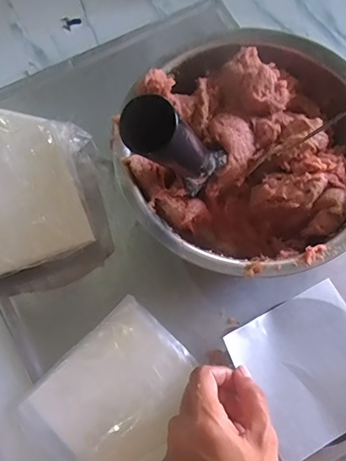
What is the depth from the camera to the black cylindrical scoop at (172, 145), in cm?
29.9
